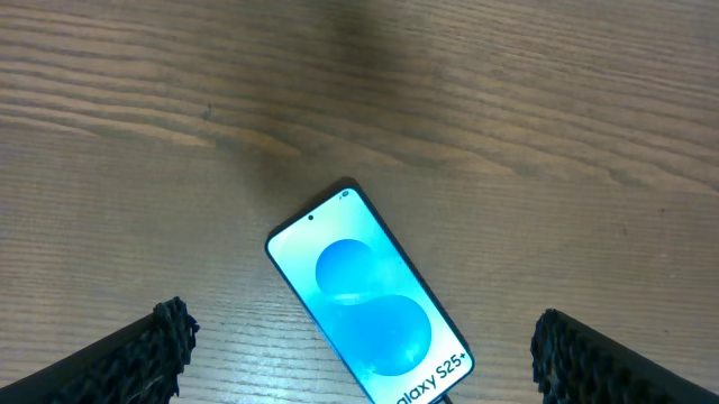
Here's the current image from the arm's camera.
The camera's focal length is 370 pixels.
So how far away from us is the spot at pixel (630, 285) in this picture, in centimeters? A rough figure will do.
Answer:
28 centimeters
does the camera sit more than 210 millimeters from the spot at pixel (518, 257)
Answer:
yes
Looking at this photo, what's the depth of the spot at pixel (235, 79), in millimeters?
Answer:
254 millimeters
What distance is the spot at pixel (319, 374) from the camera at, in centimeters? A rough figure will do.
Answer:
25 centimeters
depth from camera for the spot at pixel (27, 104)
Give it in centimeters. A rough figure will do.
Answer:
24 centimeters
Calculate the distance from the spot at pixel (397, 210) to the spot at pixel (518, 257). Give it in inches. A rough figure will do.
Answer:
4 inches
